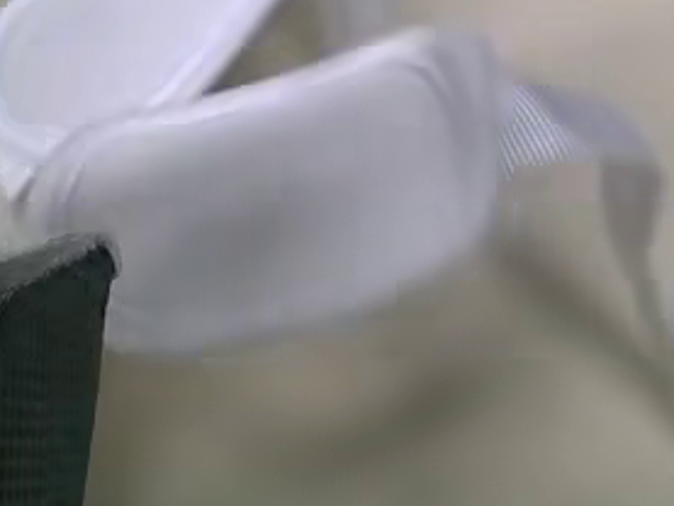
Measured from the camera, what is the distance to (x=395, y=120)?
13.8cm

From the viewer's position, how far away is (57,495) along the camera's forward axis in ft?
0.287

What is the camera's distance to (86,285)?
9.9cm

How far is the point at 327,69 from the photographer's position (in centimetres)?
13.5

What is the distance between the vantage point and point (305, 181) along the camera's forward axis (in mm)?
135

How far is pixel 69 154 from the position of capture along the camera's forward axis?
0.134 metres
